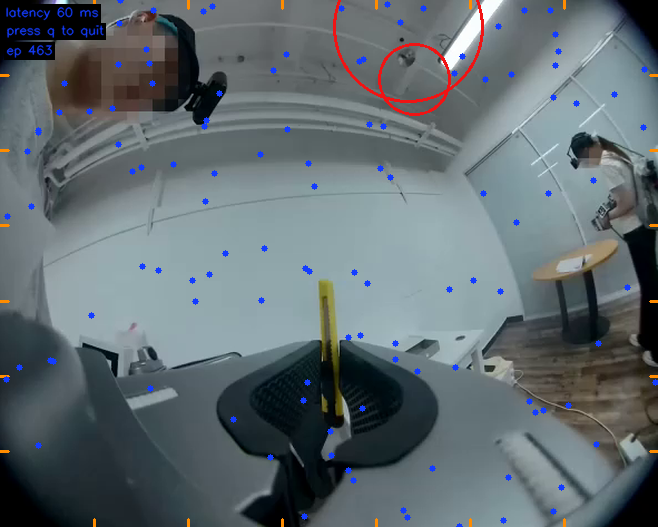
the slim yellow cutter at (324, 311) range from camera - 117 millimeters.
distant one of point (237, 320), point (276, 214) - Point (276, 214).
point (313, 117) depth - 1209 millimeters.
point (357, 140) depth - 1995 millimeters.
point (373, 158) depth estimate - 1926 millimeters.
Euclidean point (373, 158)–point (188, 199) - 2121 millimeters.
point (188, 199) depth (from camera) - 1148 millimeters.
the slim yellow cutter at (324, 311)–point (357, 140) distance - 2586 millimeters.
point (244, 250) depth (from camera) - 1157 millimeters.
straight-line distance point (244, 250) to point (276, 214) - 394 millimeters.
